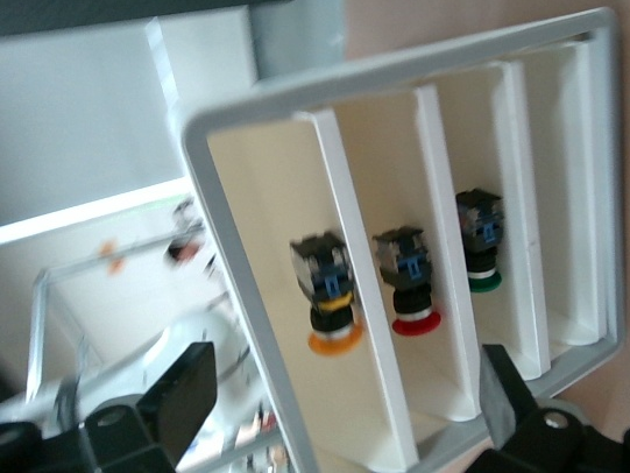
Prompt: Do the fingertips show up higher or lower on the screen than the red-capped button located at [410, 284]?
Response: In the picture, the fingertips appear lower than the red-capped button located at [410, 284].

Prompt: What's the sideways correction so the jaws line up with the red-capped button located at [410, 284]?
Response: Maybe 3.6cm to the right.

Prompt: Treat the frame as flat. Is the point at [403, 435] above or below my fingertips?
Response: In the frame, the point at [403, 435] is below the fingertips.

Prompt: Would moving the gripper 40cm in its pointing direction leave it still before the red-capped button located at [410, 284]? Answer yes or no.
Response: No

